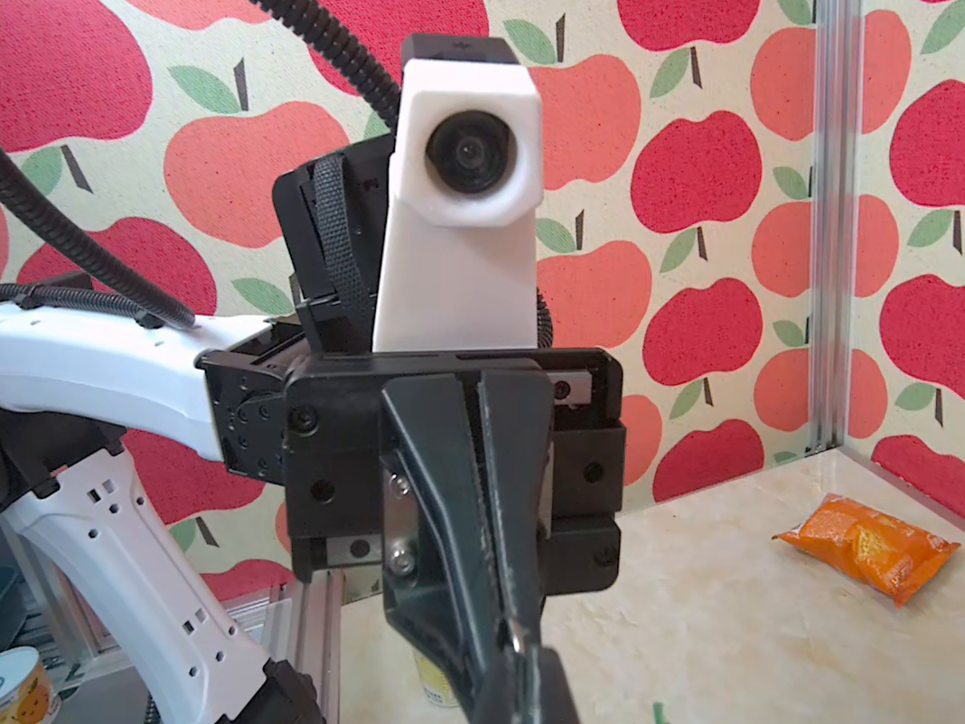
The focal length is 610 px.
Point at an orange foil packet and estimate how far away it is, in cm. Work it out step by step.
Pixel: (884, 551)
Edge pixels: (847, 576), (883, 513)
Span in pixels = √((883 − 847)² + (576 − 513)²) = 73 px
True span ≈ 7.8 cm
Depth = focal length × true span ÷ span in pixels = 610 × 7.8 ÷ 73 = 65.2 cm
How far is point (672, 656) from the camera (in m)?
0.597
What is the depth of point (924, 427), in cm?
76.6
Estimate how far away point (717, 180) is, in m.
0.781
